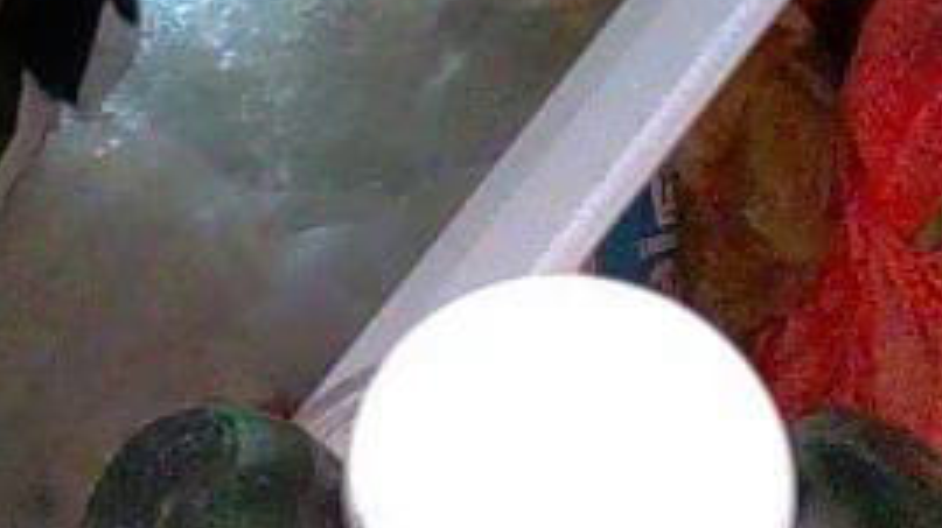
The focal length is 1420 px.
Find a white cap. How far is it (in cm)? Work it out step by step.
Location: (565, 473)
Edge pixels: (348, 514), (793, 514)
Apparent span = 793 - 348 = 445 px
Actual span ≈ 2.8 cm
Depth = focal length · actual span / apparent span = 1420 · 2.8 / 445 = 8.9 cm
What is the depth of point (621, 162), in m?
0.28
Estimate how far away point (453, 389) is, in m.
0.09
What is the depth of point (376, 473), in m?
0.09
